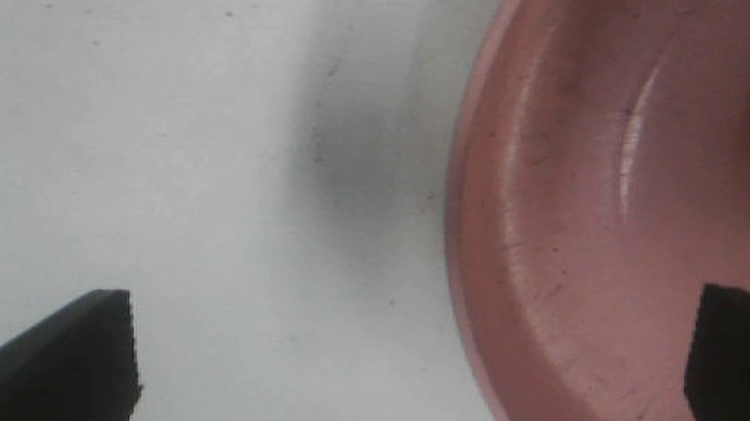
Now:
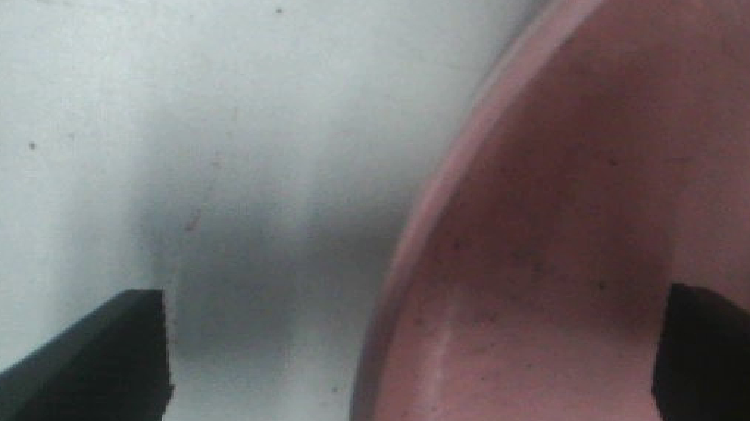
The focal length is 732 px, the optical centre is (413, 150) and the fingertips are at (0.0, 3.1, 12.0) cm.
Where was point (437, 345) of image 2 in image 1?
[504, 154]
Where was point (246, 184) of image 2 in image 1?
[369, 42]
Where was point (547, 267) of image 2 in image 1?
[586, 96]
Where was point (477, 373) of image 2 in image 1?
[535, 178]
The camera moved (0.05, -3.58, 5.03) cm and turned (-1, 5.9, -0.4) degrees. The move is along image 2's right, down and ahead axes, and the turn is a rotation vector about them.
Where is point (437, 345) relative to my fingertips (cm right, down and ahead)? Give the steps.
Match in image 1: (504, 154)
Lens distortion: small
With the camera's turn undone = (504, 154) rotated by (1, -5.9, 0.4) degrees = (428, 142)
Shift in y = 142 - 345 = -203 px
Pixels from centre = 142 - 150 = -8 px
Depth = (focal length · move down - pixels from centre · move ahead) / shift = (732 · (-3.58) - (-8) · 5.03) / (-203) = (-2620.56 - (-40.24)) / (-203) = -2580.32 / (-203) = 12.7 cm
Right of the camera = (x - centre x) · depth / focal length = (437 - 413) · 12.7 / 732 = 0.4 cm
Down from the camera = (y - centre y) · depth / focal length = (345 - 150) · 12.7 / 732 = 3.4 cm
Offset = (right, down, depth) - fingertips = (0.4, 3.4, 12.7) - (0.0, 3.1, 12.0) = (0.4, 0.3, 0.7) cm
Is that point where the fingertips would close? maybe
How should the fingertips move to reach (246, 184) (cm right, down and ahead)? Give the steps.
Match in image 1: (369, 42)
Lens distortion: small
With the camera's turn undone = (369, 42) rotated by (1, -5.9, 0.4) degrees = (293, 27)
Shift in y = 27 - 184 = -157 px
Pixels from centre = 27 - 150 = -123 px
Depth = (focal length · move down - pixels from centre · move ahead) / shift = (732 · (-3.58) - (-123) · 5.03) / (-157) = (-2620.56 - (-618.69)) / (-157) = -2001.87 / (-157) = 12.8 cm
Right of the camera = (x - centre x) · depth / focal length = (246 - 413) · 12.8 / 732 = -2.9 cm
Down from the camera = (y - centre y) · depth / focal length = (184 - 150) · 12.8 / 732 = 0.6 cm
Offset = (right, down, depth) - fingertips = (-2.9, 0.6, 12.8) - (0.0, 3.1, 12.0) = (-2.9, -2.5, 0.8) cm
Is that point where the fingertips would close? no
